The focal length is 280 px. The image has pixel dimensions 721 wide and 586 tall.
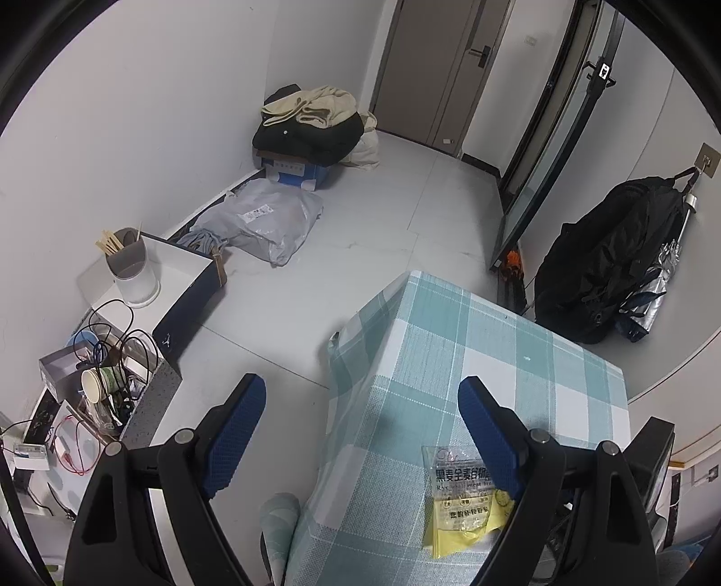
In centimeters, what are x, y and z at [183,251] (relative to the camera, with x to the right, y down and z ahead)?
(-43.9, -14.1, 58.6)

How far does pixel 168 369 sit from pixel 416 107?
7.785ft

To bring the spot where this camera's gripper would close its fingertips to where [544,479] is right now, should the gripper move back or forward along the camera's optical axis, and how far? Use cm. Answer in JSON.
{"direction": "back", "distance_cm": 8.0}

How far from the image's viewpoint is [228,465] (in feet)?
0.230

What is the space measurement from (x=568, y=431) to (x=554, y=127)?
1.442m

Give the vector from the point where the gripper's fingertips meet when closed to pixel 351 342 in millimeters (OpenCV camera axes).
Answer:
(-12, 21, 320)

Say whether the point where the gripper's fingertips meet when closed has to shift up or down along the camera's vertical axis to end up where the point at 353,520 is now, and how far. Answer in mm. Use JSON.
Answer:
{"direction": "down", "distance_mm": 126}

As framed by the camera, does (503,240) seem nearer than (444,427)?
No

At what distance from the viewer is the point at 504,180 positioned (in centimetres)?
172.3

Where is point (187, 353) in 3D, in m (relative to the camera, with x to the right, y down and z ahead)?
(-0.447, 0.118, 0.617)

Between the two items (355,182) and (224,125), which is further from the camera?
(355,182)

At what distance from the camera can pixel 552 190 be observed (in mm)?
875

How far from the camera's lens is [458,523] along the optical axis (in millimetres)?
158

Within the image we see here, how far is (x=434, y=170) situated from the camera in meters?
1.677

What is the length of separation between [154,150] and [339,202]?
0.798 meters

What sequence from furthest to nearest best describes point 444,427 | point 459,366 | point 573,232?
point 573,232
point 459,366
point 444,427

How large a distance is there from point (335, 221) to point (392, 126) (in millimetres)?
1572

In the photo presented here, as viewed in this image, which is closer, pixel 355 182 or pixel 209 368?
pixel 209 368

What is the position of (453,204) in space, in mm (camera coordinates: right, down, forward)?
(519, -569, 1393)

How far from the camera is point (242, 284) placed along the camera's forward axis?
0.787 metres

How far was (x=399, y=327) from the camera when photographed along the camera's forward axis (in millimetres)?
283

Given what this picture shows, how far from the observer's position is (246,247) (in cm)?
83.4

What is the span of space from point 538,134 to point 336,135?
1.381 metres

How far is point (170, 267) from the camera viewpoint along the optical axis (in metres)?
0.630

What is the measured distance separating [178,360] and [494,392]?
69.6 cm

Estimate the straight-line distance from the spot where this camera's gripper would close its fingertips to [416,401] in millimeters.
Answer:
130

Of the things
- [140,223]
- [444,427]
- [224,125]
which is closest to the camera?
[444,427]
